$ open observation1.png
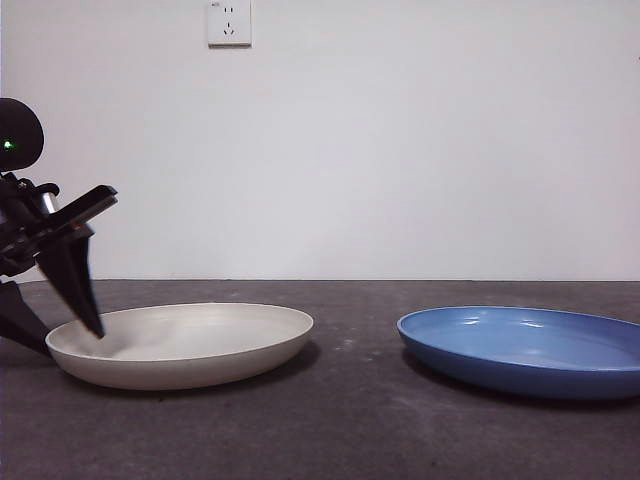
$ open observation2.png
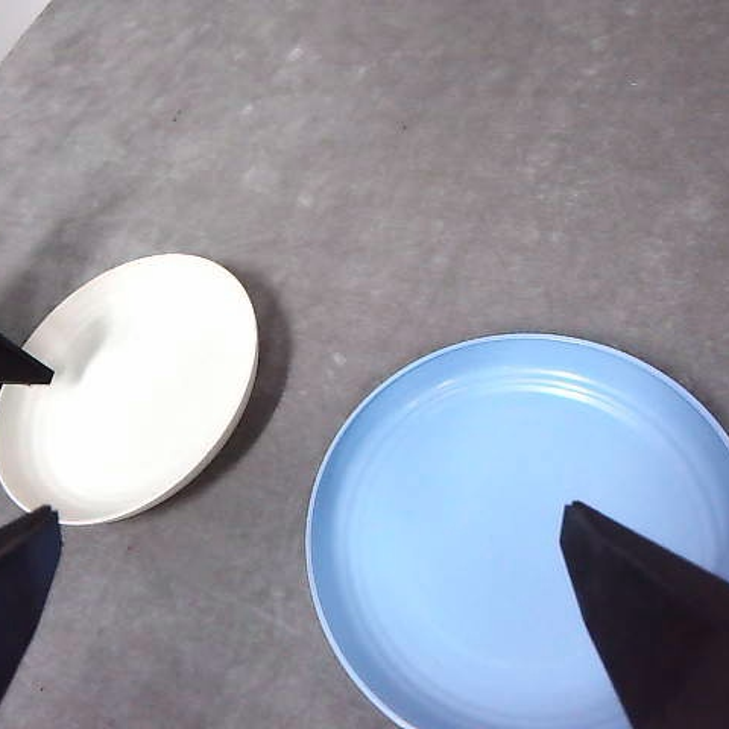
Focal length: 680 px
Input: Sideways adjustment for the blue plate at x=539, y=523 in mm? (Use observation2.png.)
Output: 110 millimeters right.
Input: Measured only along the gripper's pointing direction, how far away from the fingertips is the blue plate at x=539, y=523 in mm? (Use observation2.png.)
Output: 174 millimeters.
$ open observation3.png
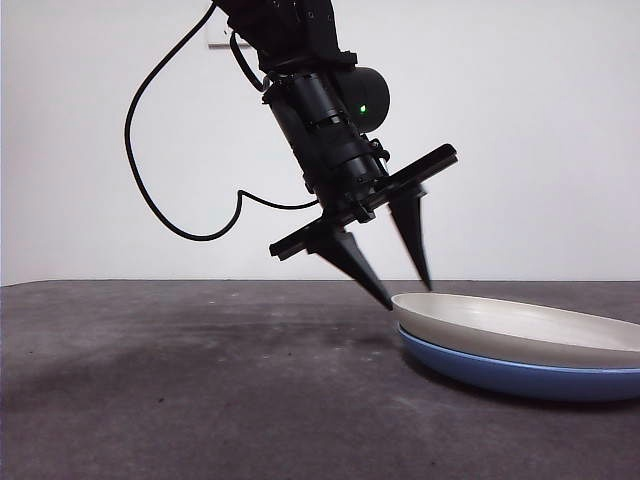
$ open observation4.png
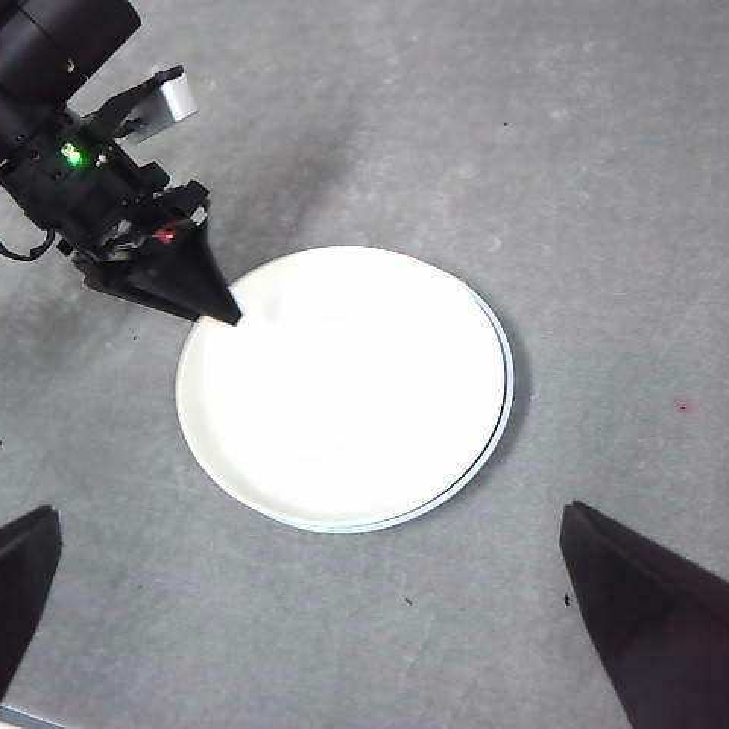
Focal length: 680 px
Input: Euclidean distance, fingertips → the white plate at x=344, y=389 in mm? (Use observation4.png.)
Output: 331 millimeters.
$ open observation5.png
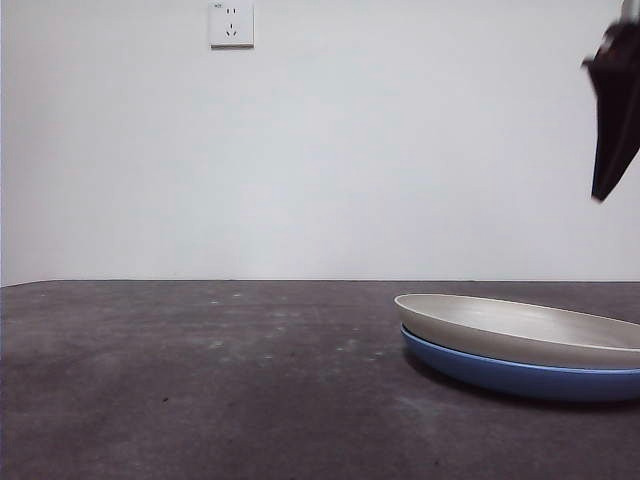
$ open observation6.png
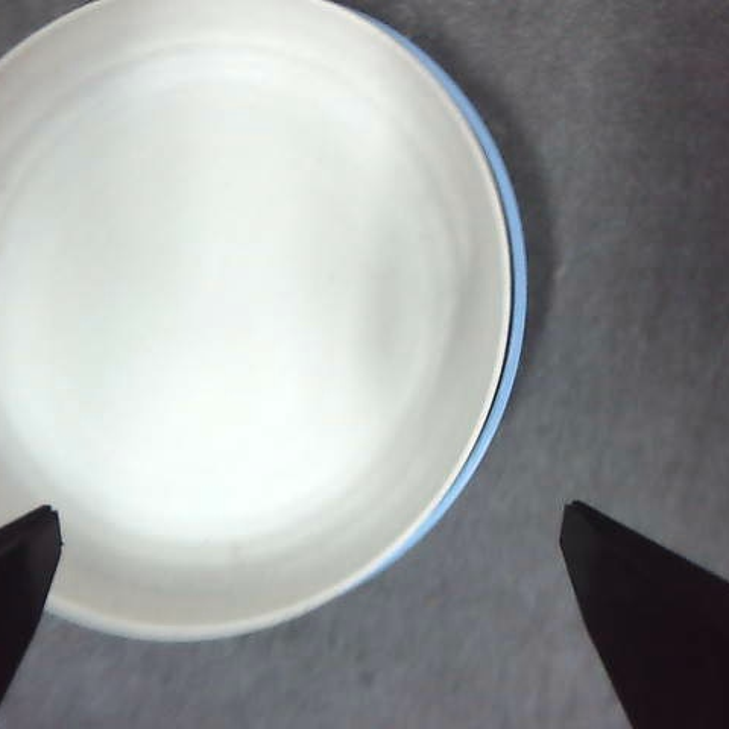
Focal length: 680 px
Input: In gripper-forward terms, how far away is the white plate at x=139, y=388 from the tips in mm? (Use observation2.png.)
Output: 320 millimeters.
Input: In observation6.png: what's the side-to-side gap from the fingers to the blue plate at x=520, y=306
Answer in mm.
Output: 61 millimeters right.
